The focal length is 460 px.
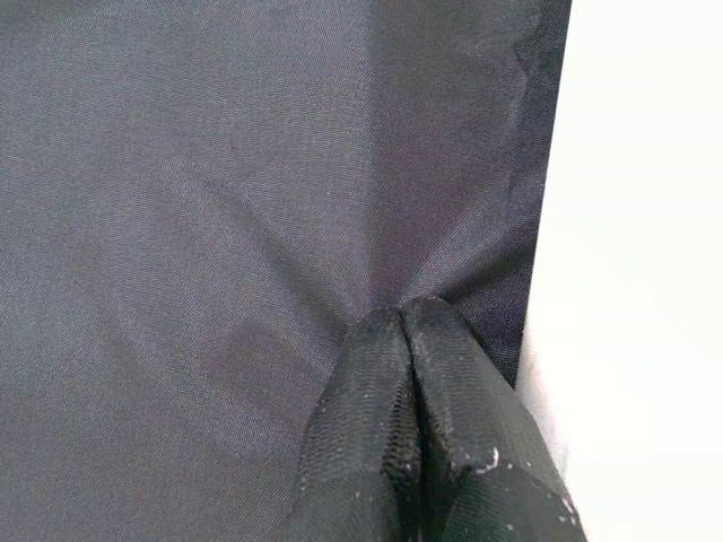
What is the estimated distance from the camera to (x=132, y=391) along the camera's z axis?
10.5 cm

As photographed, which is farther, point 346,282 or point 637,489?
point 346,282

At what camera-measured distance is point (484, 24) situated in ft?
0.321

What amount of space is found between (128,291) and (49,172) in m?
0.036

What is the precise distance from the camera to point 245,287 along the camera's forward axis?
4.05 inches

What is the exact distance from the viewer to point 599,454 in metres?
0.067

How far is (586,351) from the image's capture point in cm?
7.6

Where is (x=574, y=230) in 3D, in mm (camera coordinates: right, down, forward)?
(40, -7, 85)

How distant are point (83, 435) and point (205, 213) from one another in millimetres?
59

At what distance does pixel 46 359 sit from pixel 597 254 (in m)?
0.122

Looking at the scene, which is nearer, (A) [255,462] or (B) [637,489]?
(B) [637,489]

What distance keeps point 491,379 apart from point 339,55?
75 millimetres

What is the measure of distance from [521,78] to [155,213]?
89 millimetres

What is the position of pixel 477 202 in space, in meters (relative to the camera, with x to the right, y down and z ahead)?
(0.025, -0.014, 0.100)

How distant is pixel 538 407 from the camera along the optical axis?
8.0 centimetres

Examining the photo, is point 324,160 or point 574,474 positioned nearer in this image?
point 574,474

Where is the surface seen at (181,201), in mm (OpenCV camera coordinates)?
(-42, -16, 107)

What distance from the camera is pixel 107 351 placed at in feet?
0.350

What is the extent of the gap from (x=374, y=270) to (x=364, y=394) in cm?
3.8

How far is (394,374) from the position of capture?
0.223 ft

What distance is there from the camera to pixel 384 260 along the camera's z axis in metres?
0.098
